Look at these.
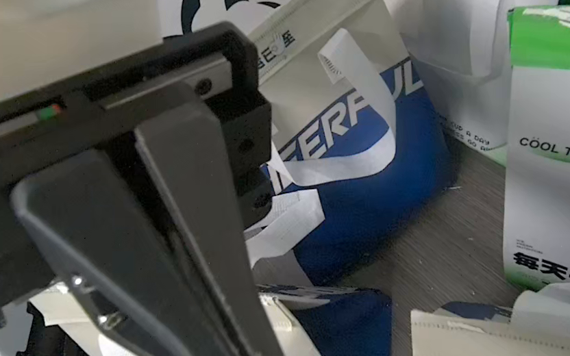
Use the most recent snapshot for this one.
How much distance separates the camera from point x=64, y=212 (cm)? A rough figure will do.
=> 11
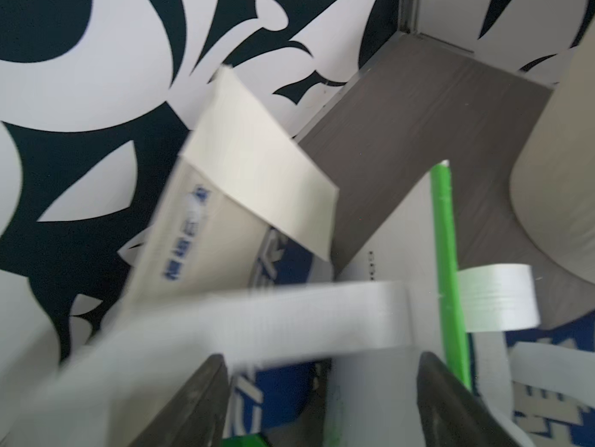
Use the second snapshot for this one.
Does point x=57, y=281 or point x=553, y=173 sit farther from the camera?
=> point x=57, y=281
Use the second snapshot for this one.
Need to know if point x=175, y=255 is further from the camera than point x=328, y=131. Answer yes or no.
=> No
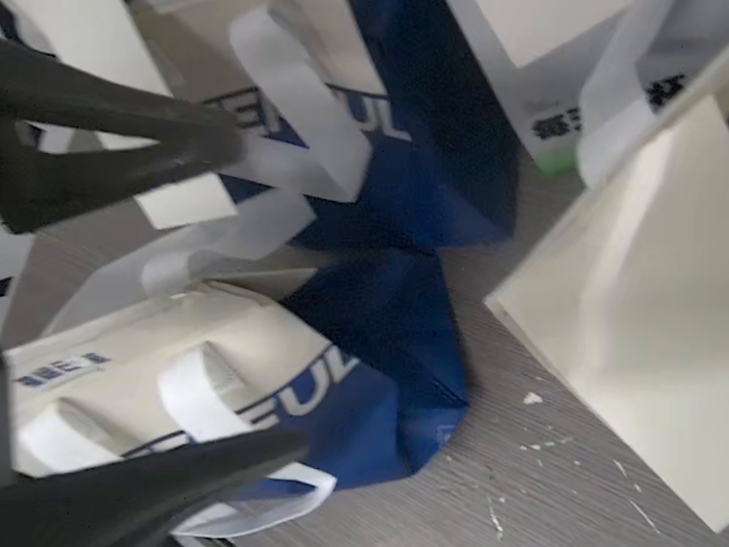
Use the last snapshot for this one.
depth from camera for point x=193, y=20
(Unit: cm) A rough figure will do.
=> 31
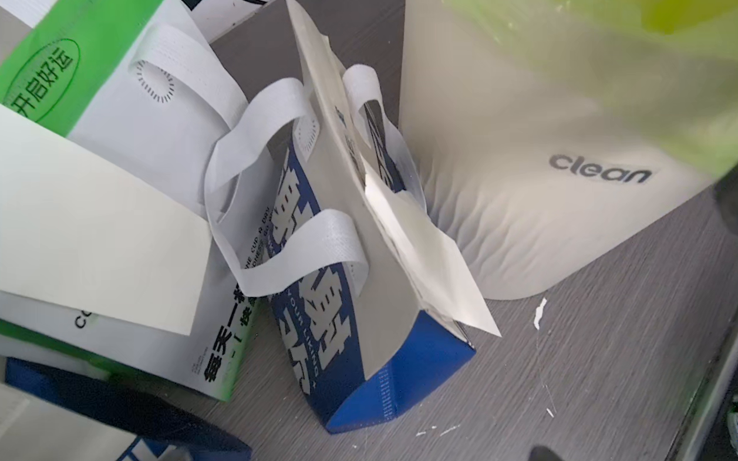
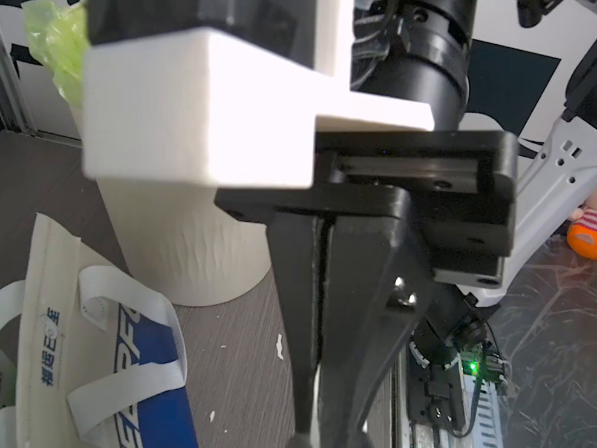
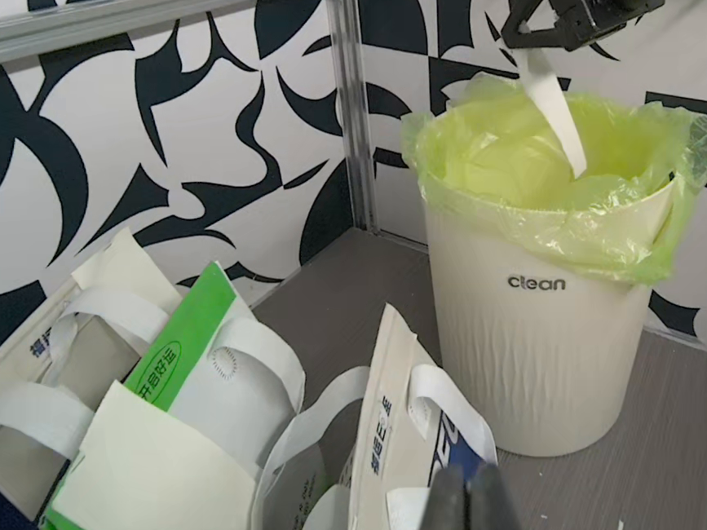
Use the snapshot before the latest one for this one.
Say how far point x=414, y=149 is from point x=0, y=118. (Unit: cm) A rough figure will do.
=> 88
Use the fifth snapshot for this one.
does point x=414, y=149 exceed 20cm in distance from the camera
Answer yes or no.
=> No
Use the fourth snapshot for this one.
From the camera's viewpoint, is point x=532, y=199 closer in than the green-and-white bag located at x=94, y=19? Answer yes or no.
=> No
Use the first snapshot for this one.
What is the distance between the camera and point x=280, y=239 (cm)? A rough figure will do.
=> 36
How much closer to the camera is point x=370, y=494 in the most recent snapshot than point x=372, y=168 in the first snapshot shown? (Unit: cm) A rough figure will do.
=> 9
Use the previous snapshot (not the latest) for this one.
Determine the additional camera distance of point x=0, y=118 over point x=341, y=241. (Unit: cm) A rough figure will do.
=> 65
